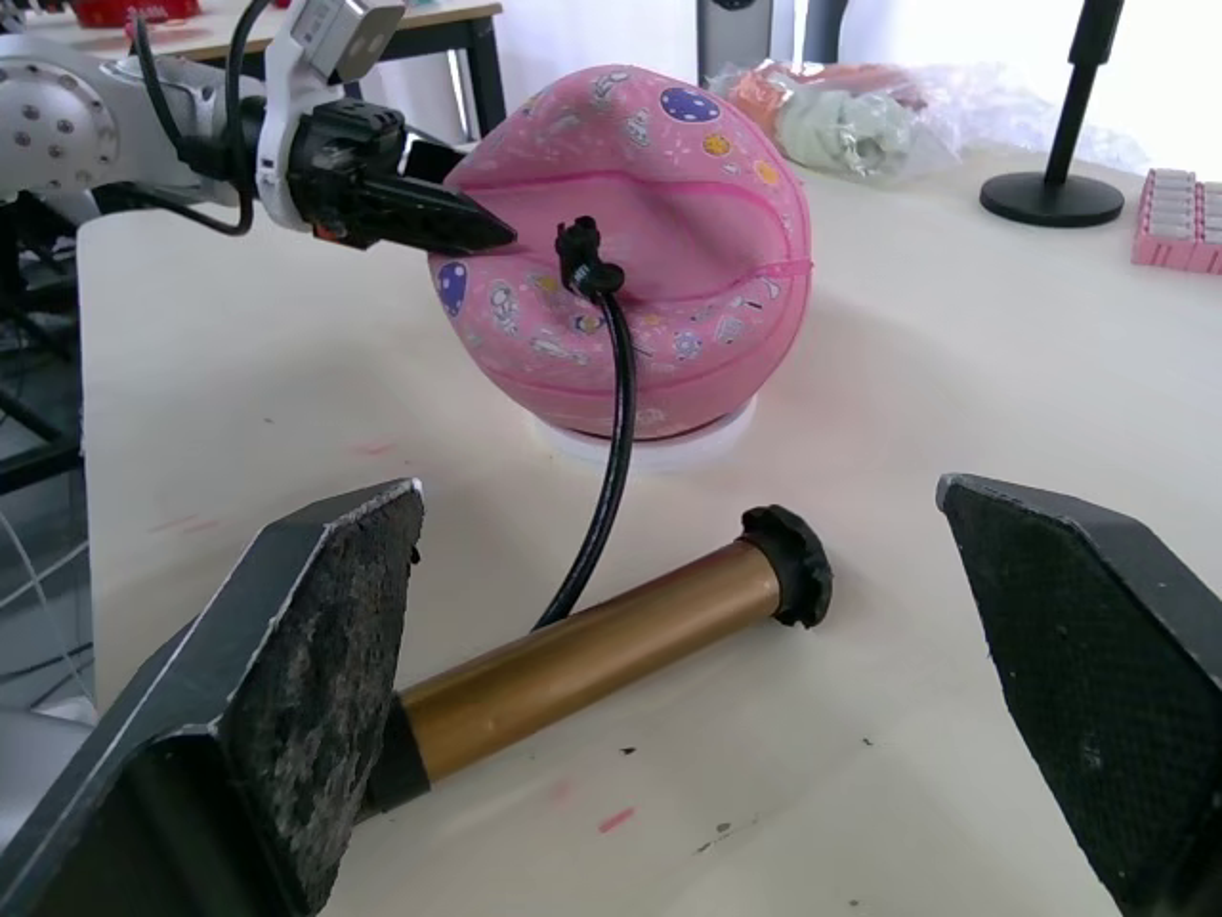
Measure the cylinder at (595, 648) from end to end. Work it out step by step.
Physical size: about 12.9 cm
Edges: (415, 738), (769, 562)
Size in pixels = sqrt((769 - 415)^2 + (738 - 562)^2) = 395 px
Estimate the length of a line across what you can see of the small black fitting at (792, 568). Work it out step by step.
Physical size: about 4.3 cm
Edges: (766, 509), (817, 622)
Size in pixels = sqrt((817 - 766)^2 + (622 - 509)^2) = 124 px
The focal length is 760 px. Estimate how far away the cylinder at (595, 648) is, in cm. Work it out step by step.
Depth = focal length * physical size / size in pixels = 760 * 12.9 / 395 = 24.8 cm
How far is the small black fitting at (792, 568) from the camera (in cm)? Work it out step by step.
Depth = focal length * physical size / size in pixels = 760 * 4.3 / 124 = 26.4 cm
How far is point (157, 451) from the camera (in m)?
0.403
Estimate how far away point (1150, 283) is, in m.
0.457
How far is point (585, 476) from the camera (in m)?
0.354
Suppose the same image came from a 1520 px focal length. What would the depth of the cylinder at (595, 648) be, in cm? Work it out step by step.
Depth = focal length * physical size / size in pixels = 1520 * 12.9 / 395 = 49.6 cm
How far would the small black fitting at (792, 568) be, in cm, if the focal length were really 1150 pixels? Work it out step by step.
Depth = focal length * physical size / size in pixels = 1150 * 4.3 / 124 = 39.9 cm
